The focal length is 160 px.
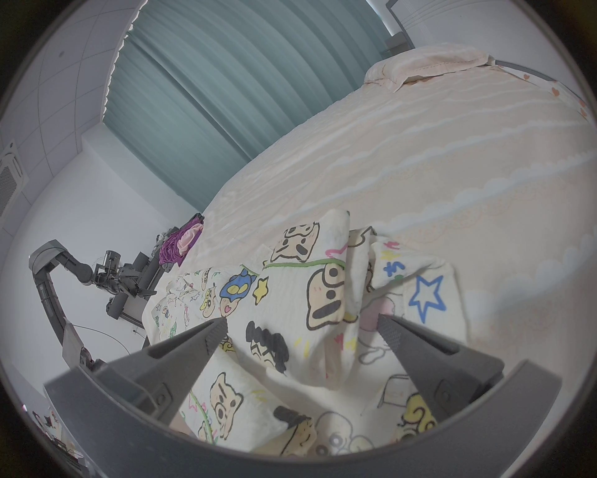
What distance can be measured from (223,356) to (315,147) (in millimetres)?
435

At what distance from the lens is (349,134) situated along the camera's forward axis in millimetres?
293

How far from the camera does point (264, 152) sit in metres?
1.116

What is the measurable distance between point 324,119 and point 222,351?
824mm

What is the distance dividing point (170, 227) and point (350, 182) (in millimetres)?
2976

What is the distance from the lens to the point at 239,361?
0.128 metres

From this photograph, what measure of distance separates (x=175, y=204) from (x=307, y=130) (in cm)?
258.2

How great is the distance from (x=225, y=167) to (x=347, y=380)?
2158mm

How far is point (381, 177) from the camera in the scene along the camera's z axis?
0.162m

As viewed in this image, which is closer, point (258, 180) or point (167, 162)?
point (258, 180)

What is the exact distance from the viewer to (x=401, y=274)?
8.3 centimetres

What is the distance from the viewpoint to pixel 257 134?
1430 mm

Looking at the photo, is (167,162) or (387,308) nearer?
(387,308)

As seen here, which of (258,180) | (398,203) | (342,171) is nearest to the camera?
(398,203)

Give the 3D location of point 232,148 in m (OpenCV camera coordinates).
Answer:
(-0.726, -1.008, 1.565)

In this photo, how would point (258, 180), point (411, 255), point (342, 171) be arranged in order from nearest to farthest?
point (411, 255)
point (342, 171)
point (258, 180)

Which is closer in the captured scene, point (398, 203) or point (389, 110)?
point (398, 203)

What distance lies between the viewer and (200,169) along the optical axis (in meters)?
1.832

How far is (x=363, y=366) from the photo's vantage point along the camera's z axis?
0.244 feet

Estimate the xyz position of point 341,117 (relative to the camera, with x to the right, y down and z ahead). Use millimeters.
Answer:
(143, -397, 437)

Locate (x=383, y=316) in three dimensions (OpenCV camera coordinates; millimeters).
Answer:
(49, 44, 80)

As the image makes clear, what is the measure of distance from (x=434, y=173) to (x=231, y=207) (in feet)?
1.886

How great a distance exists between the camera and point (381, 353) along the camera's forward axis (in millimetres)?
73
